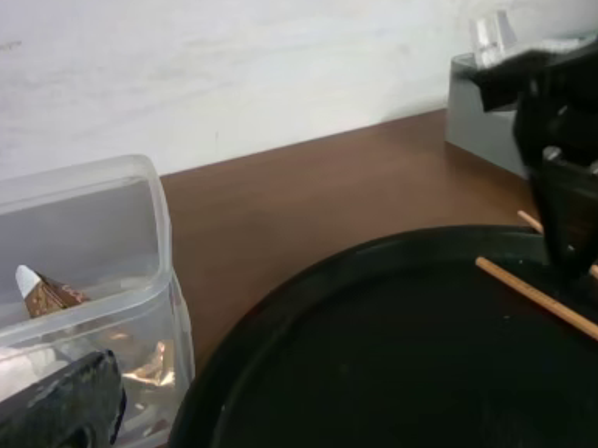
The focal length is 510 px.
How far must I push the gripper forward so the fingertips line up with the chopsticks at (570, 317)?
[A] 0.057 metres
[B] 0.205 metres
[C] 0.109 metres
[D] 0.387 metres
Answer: B
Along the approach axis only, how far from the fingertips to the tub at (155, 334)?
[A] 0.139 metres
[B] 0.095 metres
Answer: A
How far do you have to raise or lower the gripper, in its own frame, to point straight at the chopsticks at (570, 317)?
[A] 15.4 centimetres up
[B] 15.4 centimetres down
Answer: B
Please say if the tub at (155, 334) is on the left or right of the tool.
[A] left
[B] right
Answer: A
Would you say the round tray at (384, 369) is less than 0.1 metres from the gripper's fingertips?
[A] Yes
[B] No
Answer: B
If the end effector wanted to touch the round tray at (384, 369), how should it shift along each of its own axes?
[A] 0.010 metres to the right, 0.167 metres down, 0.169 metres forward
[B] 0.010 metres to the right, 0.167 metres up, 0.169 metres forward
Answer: A
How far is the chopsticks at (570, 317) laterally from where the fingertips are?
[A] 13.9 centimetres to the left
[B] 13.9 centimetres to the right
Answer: B
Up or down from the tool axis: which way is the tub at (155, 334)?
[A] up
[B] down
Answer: B
